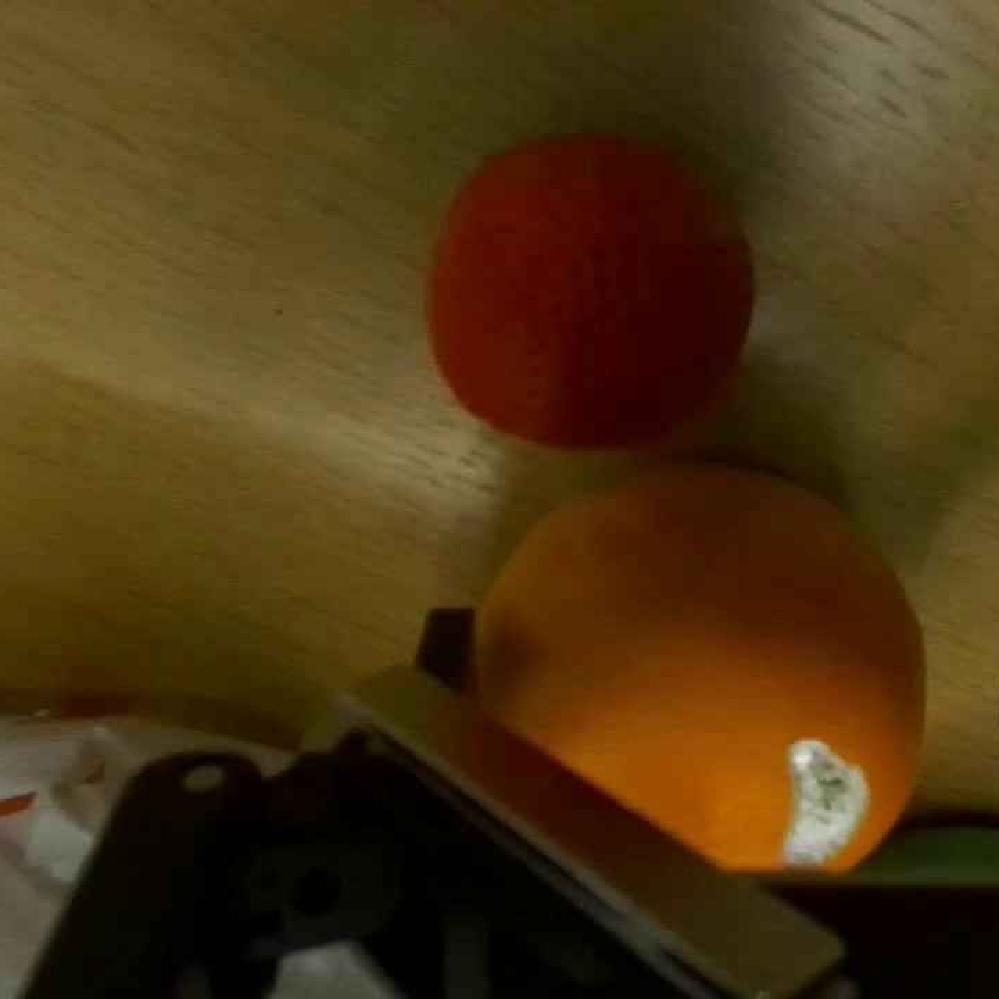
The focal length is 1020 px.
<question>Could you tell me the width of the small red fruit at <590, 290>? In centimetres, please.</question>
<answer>4.4 cm.</answer>
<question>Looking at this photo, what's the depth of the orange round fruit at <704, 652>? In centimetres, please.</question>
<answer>14.2 cm.</answer>
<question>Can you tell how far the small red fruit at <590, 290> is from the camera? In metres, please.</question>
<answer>0.124 m.</answer>
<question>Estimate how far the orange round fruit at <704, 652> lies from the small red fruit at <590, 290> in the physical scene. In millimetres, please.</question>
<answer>53 mm.</answer>
